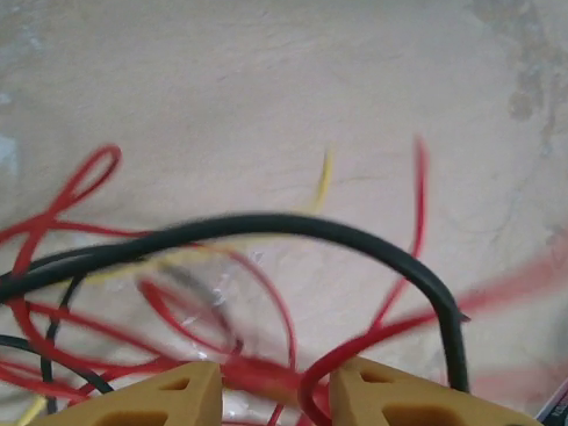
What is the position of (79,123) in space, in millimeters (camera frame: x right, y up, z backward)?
(-81, 35, -176)

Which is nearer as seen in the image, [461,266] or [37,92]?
[37,92]

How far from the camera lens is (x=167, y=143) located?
19.7cm

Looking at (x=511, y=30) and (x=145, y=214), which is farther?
(x=511, y=30)

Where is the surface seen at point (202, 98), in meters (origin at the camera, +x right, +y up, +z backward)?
(-0.038, 0.053, -0.207)

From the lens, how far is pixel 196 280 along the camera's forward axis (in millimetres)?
203

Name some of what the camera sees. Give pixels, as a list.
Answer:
- black cable (249, 223)

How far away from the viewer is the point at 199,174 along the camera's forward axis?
20.5 centimetres

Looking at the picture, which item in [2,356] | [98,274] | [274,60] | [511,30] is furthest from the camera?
[511,30]

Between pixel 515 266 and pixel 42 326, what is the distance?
1.088ft

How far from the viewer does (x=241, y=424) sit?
21.3 cm

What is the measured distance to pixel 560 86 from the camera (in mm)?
412

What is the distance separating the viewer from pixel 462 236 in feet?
1.05

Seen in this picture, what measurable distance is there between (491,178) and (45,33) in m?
0.30

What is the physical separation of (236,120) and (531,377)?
320 mm

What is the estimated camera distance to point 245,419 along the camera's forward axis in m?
0.21

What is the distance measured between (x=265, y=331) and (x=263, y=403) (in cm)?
3.5

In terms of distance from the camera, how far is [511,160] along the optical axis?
14.18 inches
